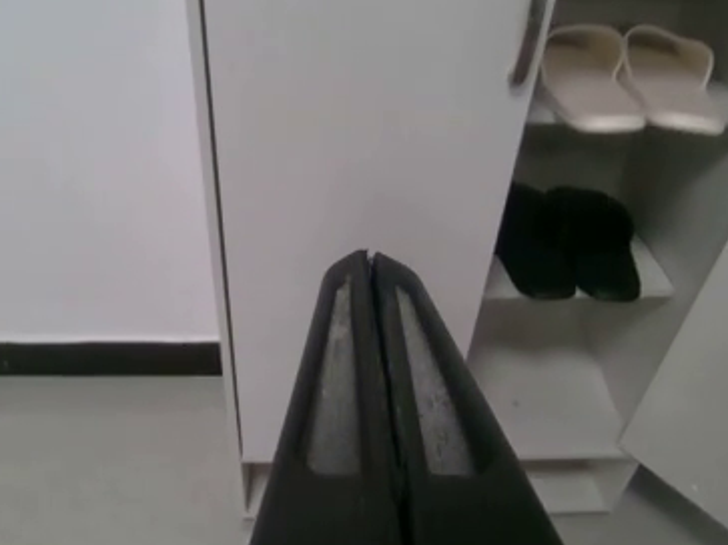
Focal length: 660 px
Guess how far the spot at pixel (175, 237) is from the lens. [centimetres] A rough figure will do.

87 cm

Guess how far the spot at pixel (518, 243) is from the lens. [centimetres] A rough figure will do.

77 cm

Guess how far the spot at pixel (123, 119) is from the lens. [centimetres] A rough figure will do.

76 cm

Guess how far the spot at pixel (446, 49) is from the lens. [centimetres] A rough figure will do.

48 cm

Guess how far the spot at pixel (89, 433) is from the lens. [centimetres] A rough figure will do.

93 cm

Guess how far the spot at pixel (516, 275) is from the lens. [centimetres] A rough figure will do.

74 cm

